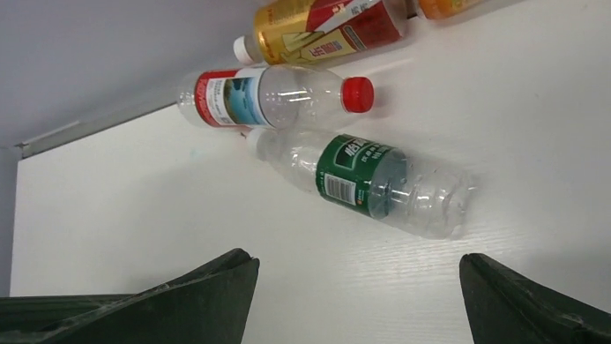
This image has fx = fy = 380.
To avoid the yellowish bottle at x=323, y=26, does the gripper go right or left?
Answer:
Right.
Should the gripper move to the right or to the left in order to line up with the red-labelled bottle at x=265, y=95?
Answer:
Left.
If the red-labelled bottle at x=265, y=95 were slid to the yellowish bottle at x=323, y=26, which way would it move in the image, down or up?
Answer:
Up.
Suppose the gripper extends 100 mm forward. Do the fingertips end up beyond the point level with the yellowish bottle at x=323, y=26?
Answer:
Nope.
